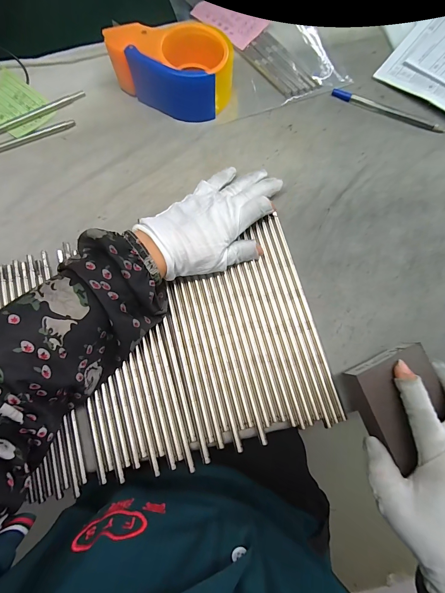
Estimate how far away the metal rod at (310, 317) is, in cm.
29.6
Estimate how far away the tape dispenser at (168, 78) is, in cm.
34.0
